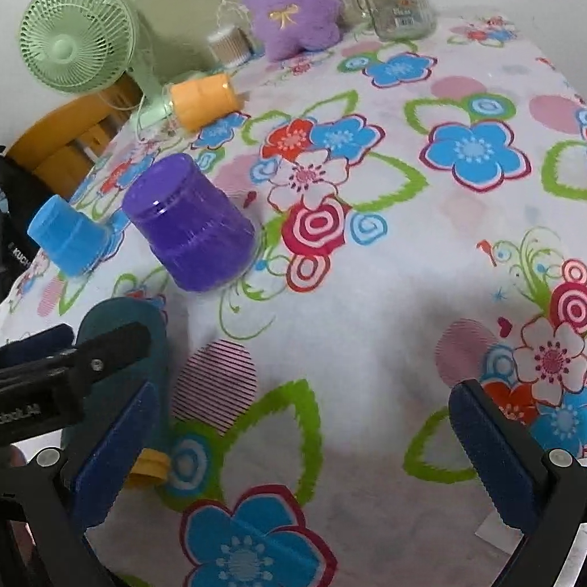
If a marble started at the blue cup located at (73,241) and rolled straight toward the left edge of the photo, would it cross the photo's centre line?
no
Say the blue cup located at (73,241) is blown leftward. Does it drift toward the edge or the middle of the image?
the edge
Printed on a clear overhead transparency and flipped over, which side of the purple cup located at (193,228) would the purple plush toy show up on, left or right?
left
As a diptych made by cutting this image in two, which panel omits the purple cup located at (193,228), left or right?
right
